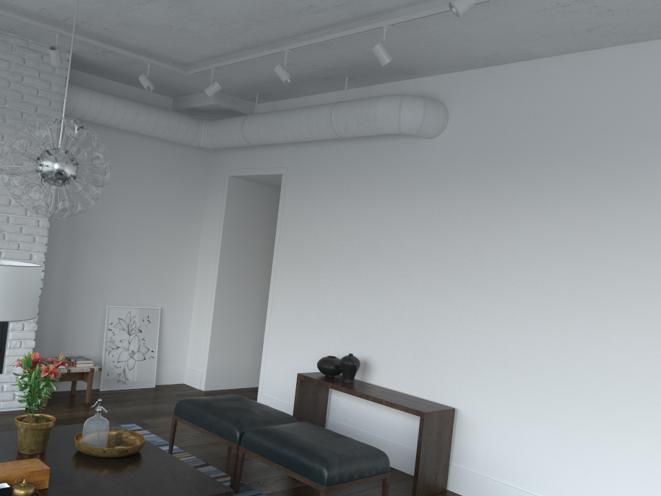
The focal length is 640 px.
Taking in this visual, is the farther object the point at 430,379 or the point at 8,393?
the point at 8,393

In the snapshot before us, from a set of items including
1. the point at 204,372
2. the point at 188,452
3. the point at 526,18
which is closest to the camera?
the point at 526,18

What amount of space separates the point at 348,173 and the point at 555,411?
2734mm

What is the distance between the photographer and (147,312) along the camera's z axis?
7045 mm

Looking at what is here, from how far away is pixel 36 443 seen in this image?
3407 millimetres

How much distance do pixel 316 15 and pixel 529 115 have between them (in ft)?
5.54

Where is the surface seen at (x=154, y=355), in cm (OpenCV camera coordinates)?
(-195, 119, 710)

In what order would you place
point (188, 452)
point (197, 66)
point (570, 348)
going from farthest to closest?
1. point (197, 66)
2. point (188, 452)
3. point (570, 348)

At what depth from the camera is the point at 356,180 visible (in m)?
5.82

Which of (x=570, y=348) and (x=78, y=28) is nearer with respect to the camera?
(x=570, y=348)

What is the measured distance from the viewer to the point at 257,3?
4.17 meters

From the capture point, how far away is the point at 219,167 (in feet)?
24.2

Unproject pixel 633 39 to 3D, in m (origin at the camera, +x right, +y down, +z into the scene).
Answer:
(1.93, -1.33, 4.11)

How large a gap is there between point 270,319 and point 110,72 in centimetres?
292

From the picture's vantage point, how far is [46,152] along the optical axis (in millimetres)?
3193

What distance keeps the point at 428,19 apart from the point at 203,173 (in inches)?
158

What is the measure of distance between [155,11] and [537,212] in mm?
3051

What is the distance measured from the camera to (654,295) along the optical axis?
3.95 metres

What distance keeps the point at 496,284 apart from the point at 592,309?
714 mm

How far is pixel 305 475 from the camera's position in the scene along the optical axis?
12.5 ft

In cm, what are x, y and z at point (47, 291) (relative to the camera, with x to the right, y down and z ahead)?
(-280, 43, 629)

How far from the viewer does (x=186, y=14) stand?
177 inches
